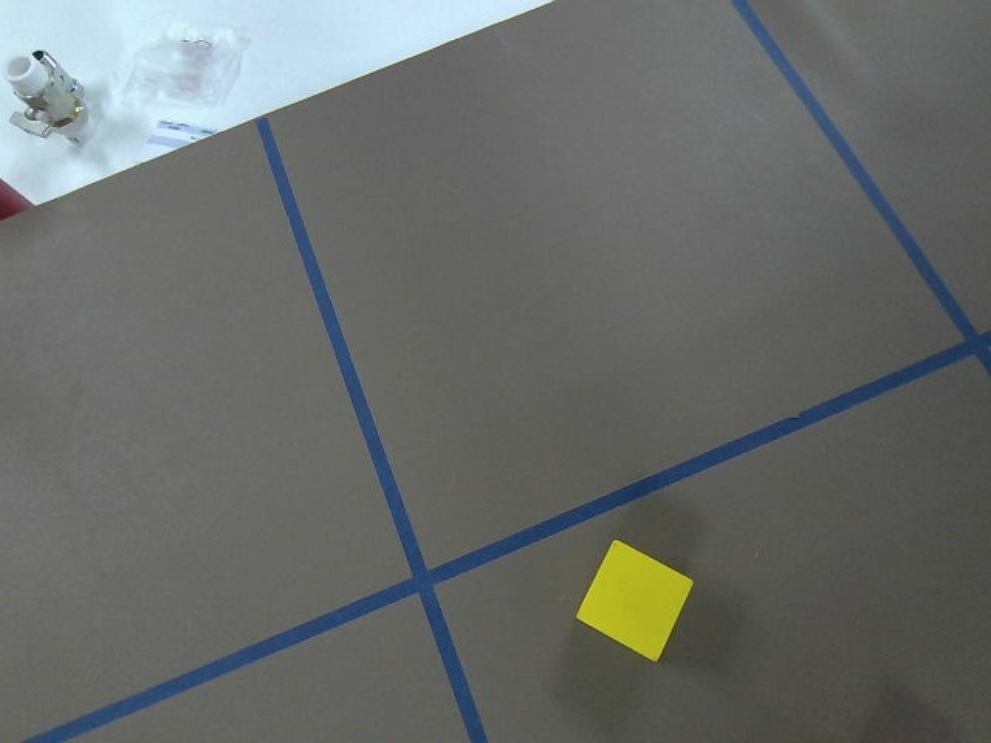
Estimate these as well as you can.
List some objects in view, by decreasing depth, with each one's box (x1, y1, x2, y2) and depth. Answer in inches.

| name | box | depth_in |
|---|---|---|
| clear plastic bag | [124, 23, 248, 107] | 26.6 |
| white plastic fitting | [6, 56, 50, 96] | 23.7 |
| yellow cube | [578, 540, 694, 661] | 15.5 |

